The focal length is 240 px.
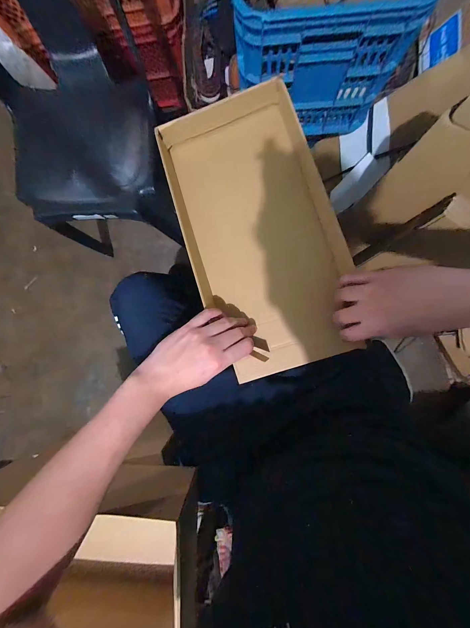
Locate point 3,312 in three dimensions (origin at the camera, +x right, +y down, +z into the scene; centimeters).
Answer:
(-107.0, -0.6, 112.7)

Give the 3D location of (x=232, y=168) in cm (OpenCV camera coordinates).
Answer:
(-0.5, -24.4, 41.1)

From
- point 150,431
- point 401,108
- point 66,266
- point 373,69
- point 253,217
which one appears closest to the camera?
point 253,217

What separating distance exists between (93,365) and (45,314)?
0.318 metres

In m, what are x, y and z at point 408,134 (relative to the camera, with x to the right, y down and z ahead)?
(0.429, -0.443, 0.604)

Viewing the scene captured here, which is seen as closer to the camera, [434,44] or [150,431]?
[150,431]

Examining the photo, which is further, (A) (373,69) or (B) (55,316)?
(B) (55,316)

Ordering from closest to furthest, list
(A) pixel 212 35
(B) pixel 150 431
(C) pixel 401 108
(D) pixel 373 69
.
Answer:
1. (B) pixel 150 431
2. (D) pixel 373 69
3. (C) pixel 401 108
4. (A) pixel 212 35

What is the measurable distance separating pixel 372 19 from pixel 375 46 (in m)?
0.055

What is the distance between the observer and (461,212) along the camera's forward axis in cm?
47.8

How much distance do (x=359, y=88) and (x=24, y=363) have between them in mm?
1562

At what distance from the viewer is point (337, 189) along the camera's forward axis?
0.770 meters

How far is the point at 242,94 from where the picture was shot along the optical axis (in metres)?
0.375

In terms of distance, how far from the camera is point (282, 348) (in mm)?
397

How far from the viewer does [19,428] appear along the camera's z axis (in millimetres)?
1164

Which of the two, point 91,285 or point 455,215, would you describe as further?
point 91,285

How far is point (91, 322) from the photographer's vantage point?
105.0cm

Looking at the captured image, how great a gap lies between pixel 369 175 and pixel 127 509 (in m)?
0.916

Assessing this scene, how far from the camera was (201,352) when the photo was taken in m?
0.310

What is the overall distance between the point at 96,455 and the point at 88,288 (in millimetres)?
934

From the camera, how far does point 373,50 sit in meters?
0.467

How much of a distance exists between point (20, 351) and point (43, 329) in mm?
155

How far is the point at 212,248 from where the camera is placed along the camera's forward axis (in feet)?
1.445
